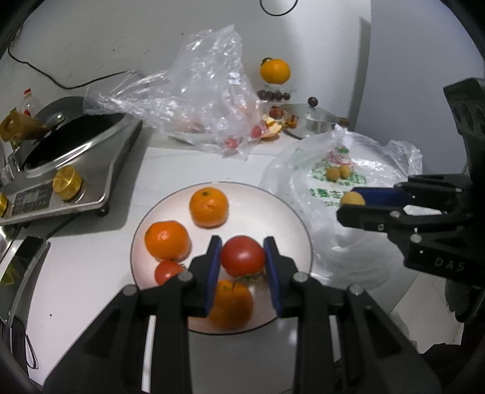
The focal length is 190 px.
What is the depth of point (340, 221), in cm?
13.0
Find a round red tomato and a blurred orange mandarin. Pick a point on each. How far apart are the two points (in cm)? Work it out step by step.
Round red tomato: at (242, 256), depth: about 10.6 cm
Blurred orange mandarin: at (232, 305), depth: about 11.4 cm
Offset across the image: about 4.1 cm
Depth offset = 11.4 - 10.6 = 0.8 cm
Distance = sqrt(offset across the image^2 + depth offset^2) = sqrt(4.1^2 + 0.8^2) = 4.2 cm
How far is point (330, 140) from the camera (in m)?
0.31
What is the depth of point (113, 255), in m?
0.18
